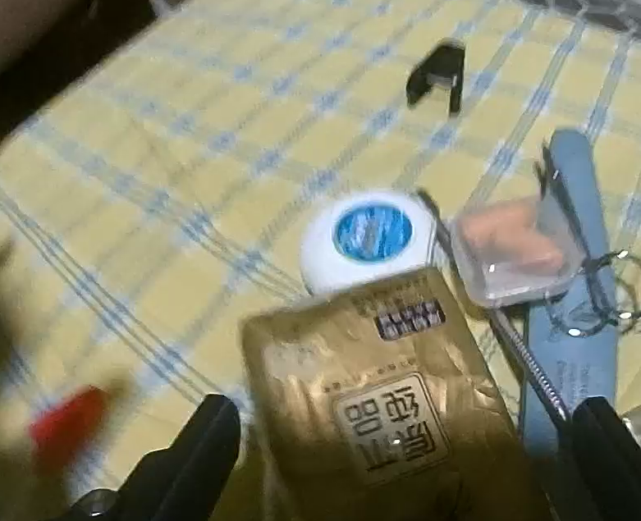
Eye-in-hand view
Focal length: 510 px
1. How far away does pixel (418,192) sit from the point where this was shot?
18.7 centimetres
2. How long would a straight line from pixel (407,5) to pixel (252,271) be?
20.3 centimetres
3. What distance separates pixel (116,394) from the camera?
15.8 centimetres
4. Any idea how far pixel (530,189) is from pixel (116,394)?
16.8 centimetres
